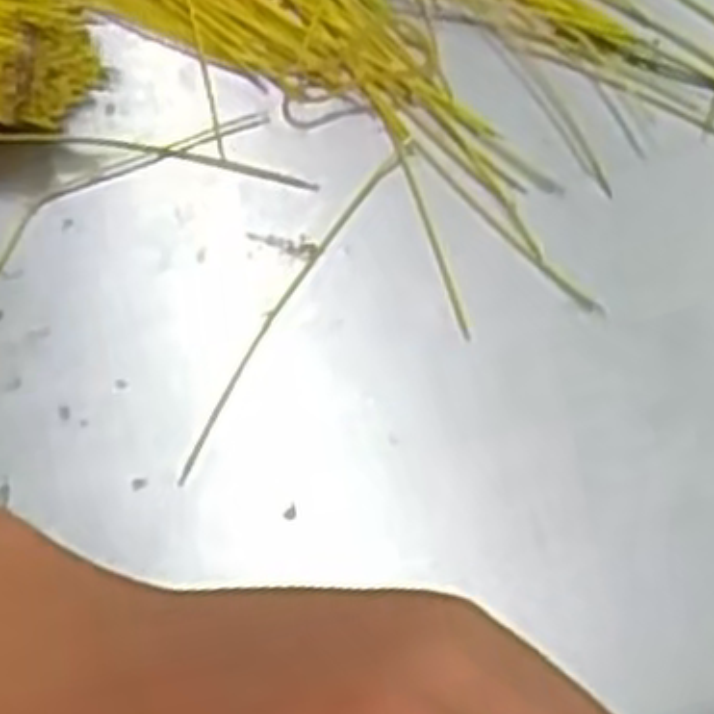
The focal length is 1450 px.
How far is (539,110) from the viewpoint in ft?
1.118

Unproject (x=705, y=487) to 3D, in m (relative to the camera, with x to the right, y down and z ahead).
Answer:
(0.072, 0.027, 0.306)

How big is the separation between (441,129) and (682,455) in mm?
93

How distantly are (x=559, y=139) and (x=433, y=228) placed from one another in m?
0.037

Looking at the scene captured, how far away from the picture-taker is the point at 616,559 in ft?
0.983

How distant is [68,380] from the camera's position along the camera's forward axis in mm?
312

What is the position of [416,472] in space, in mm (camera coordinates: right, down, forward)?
(12, 24, 303)

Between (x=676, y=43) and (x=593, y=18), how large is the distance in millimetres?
21

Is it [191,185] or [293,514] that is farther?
[191,185]

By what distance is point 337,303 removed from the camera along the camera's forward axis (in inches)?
12.61

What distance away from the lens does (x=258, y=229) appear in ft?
1.077

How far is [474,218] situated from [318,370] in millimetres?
52

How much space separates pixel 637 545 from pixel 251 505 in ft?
0.259

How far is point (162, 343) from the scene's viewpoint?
315 mm

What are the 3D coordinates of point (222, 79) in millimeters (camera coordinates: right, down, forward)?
(-33, -67, 345)

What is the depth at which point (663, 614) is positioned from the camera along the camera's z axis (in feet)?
0.973

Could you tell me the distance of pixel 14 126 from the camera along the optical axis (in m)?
0.338

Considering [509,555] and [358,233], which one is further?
[358,233]

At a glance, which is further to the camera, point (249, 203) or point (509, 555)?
point (249, 203)

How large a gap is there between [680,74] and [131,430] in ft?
0.511

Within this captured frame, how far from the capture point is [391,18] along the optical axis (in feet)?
1.146
